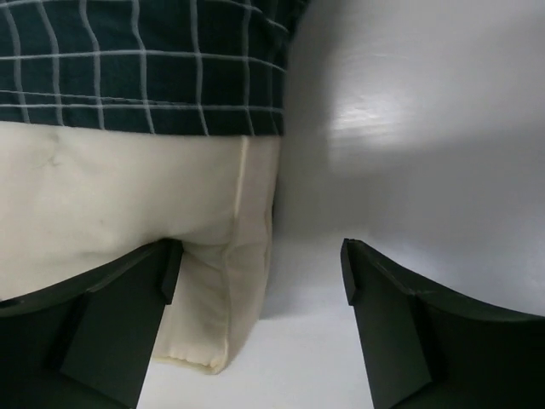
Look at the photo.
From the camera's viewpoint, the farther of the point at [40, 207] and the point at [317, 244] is the point at [317, 244].
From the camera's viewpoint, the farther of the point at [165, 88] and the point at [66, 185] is the point at [66, 185].
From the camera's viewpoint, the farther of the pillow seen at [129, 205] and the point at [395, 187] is the point at [395, 187].
